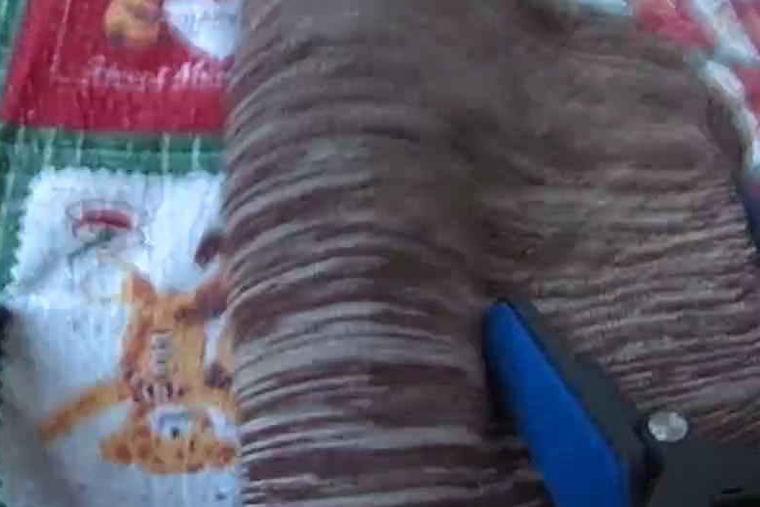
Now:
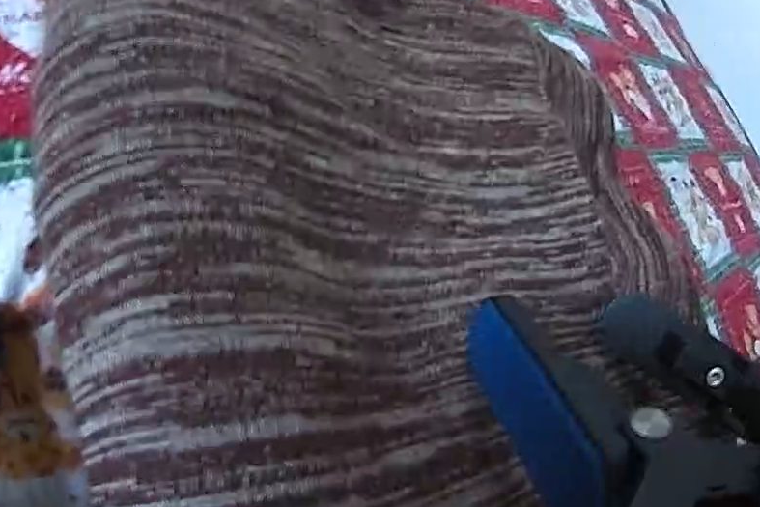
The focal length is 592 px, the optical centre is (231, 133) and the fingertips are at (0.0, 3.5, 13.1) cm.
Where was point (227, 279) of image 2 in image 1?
[422, 299]
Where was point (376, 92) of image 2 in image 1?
[550, 113]
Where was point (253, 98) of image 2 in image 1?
[446, 111]
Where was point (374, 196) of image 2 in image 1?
[530, 231]
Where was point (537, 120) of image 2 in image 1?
[701, 144]
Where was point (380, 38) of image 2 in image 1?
[559, 55]
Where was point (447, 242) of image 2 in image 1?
[601, 272]
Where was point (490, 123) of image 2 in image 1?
[658, 145]
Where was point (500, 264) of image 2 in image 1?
[656, 287]
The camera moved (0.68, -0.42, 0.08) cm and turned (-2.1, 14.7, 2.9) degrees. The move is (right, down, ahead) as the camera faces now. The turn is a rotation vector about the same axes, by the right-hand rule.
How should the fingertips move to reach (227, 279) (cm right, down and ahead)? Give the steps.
Match in image 1: (422, 299)
Lens distortion: too large to triangulate
Estimated depth ≈ 8.7 cm
Right of the camera = (x - centre x) * depth / focal length = (227 - 231) * 8.7 / 592 = -0.1 cm
Down from the camera = (y - centre y) * depth / focal length = (279 - 133) * 8.7 / 592 = 2.1 cm
Offset = (right, down, depth) - fingertips = (-0.1, 2.1, 8.7) - (0.0, 3.5, 13.1) = (-0.1, -1.4, -4.4) cm
Between the fingers? no
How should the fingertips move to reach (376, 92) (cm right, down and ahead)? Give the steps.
Match in image 1: (550, 113)
Lens distortion: too large to triangulate
Estimated depth ≈ 14.4 cm
Right of the camera = (x - centre x) * depth / focal length = (376 - 231) * 14.4 / 592 = 3.5 cm
Down from the camera = (y - centre y) * depth / focal length = (92 - 133) * 14.4 / 592 = -1.0 cm
Offset = (right, down, depth) - fingertips = (3.5, -1.0, 14.4) - (0.0, 3.5, 13.1) = (3.5, -4.5, 1.3) cm
Between the fingers? no
